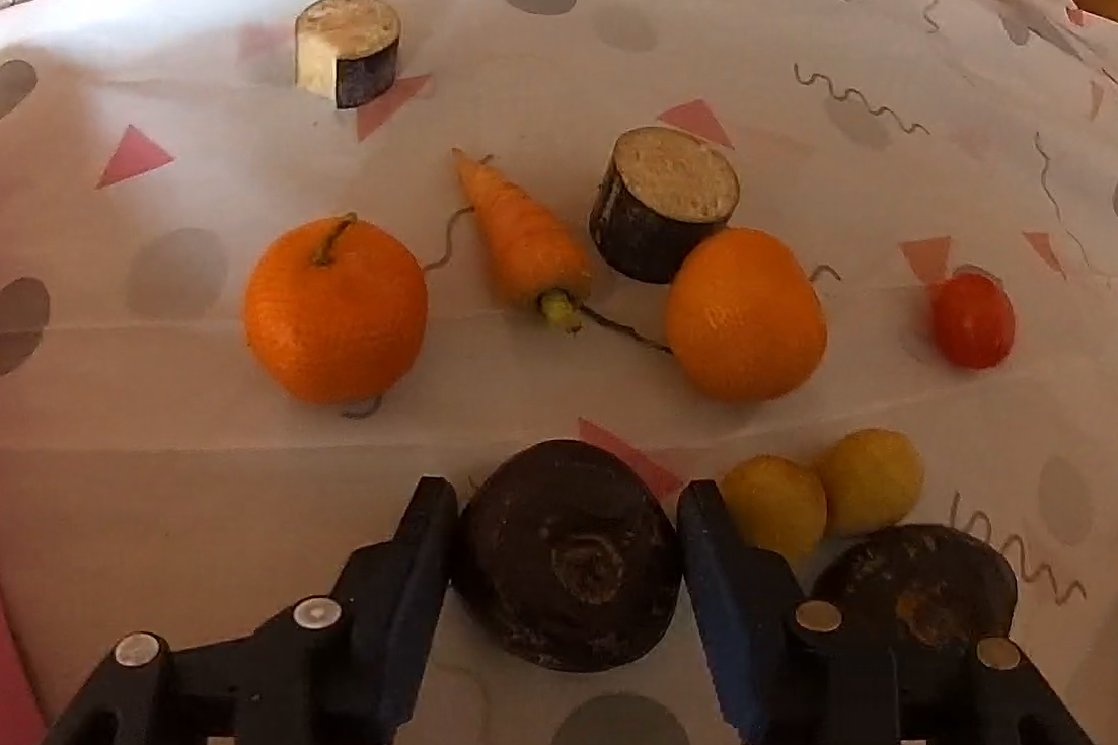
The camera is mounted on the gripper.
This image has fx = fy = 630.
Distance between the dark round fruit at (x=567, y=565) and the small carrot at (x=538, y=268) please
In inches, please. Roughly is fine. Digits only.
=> 3
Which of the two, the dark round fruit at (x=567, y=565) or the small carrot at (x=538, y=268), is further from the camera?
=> small carrot
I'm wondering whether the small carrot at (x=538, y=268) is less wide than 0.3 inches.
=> no
